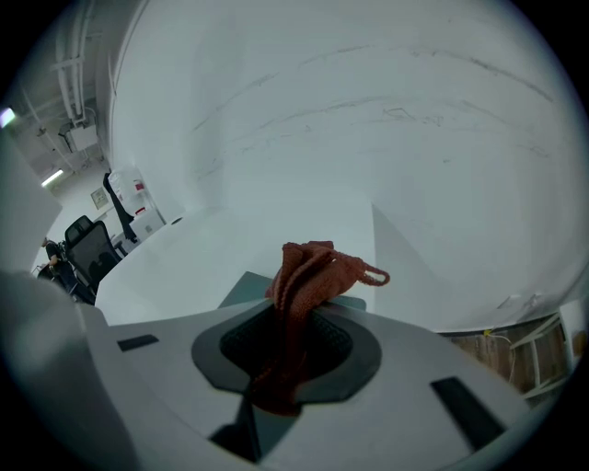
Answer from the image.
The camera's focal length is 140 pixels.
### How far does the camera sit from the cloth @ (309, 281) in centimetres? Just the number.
9.1

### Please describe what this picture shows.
A wide-angle view shows a reddish-brown fabric item held at a dark gripper in front of a scuffed white surface, with part of an office visible on the left.

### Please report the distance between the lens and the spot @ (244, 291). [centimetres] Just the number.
15.7

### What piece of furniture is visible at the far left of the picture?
A black office chair

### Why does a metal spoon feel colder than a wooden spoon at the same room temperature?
Metal conducts heat away from the hand more quickly than wood does.

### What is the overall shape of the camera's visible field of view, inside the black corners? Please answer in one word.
Round

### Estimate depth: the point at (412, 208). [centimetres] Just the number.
24.9

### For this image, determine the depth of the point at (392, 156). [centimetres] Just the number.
21.6

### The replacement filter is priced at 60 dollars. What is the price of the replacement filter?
60 dollars

